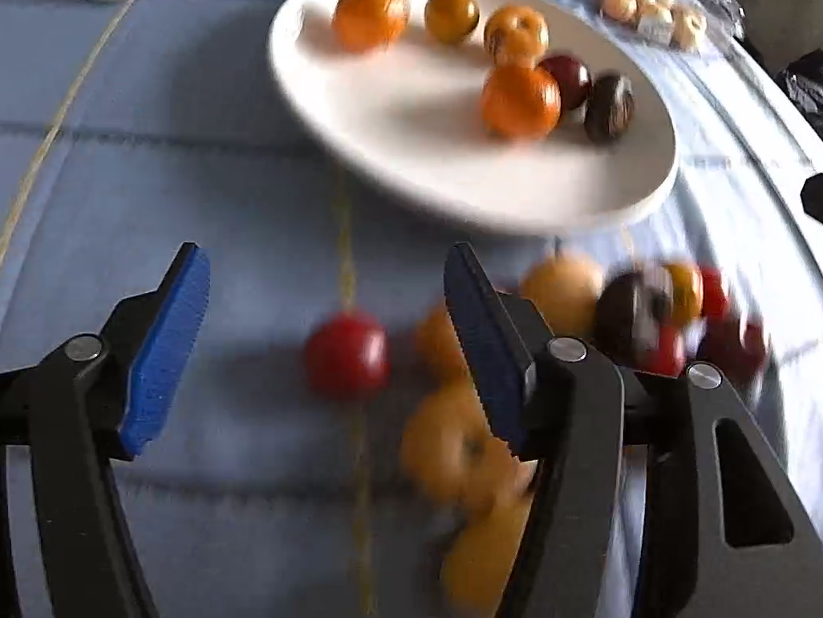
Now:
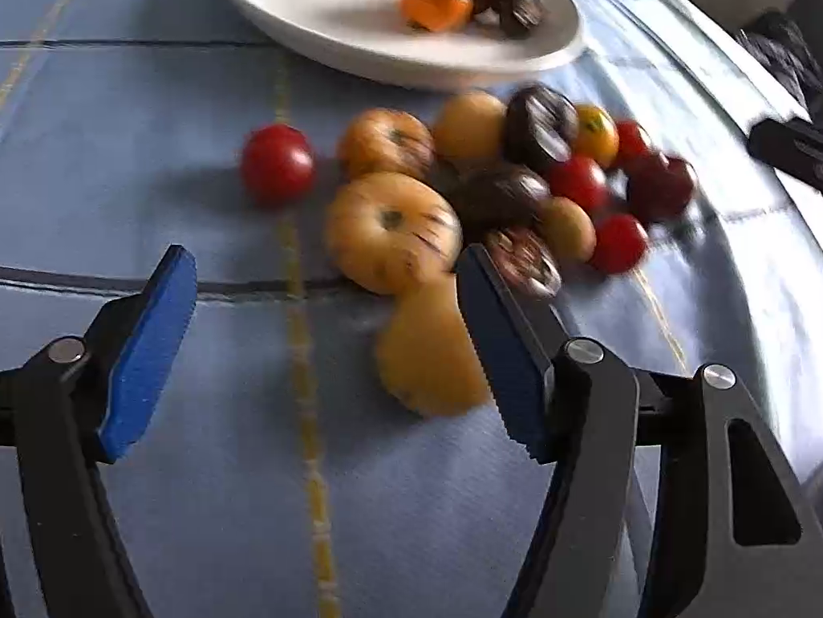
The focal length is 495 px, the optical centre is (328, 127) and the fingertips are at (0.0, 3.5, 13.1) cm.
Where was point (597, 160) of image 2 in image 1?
[683, 328]
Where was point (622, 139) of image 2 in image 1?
[706, 297]
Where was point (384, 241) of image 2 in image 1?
[462, 472]
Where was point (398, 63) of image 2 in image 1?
[479, 211]
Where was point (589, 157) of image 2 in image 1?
[677, 328]
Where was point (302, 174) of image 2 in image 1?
[375, 375]
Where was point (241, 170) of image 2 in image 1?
[303, 361]
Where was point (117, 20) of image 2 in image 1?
[149, 100]
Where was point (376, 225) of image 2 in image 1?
[454, 451]
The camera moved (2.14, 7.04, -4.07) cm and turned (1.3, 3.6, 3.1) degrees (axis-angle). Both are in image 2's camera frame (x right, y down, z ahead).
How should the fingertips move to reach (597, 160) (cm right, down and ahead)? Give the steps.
Match in image 1: (683, 328)
Lens distortion: too large to triangulate
Depth by eye ≈ 21.8 cm
Right of the camera ≈ 13.3 cm
Down from the camera ≈ 1.6 cm
Offset = (right, down, depth) - fingertips = (13.3, 1.6, 21.8) - (0.0, 3.5, 13.1) = (13.3, -1.9, 8.7) cm
Would the fingertips close on that exact spot? no
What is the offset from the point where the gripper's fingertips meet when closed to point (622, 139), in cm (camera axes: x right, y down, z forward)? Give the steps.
Match in image 1: (706, 297)
Lens distortion: too large to triangulate
Depth by eye ≈ 23.1 cm
Right of the camera ≈ 15.8 cm
Down from the camera ≈ 0.6 cm
Offset = (right, down, depth) - fingertips = (15.8, 0.6, 23.1) - (0.0, 3.5, 13.1) = (15.8, -2.9, 10.0) cm
Would the fingertips close on that exact spot? no
